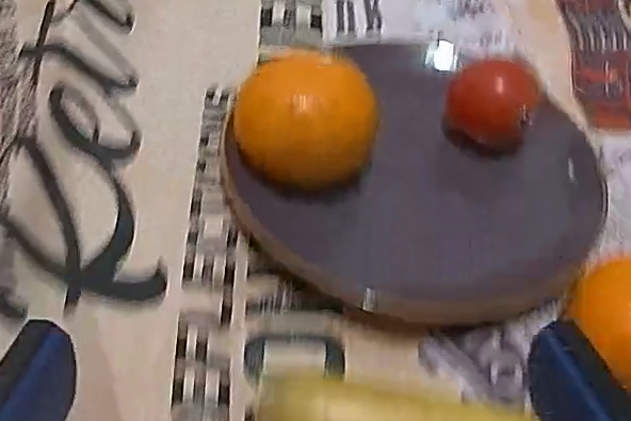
Question: Starting at the dark round plate @ x=441, y=231 in the picture, would you move down or up to reach the tomato @ x=495, y=97?
Answer: Up.

Question: Is the tomato @ x=495, y=97 too wide to grasp if the fingers open to 6 centimetres? True or false?
Answer: False.

Question: To get the tomato @ x=495, y=97 to the horizontal middle of the wrist-camera image, which way does it need to be moved sideways?
Answer: Left.

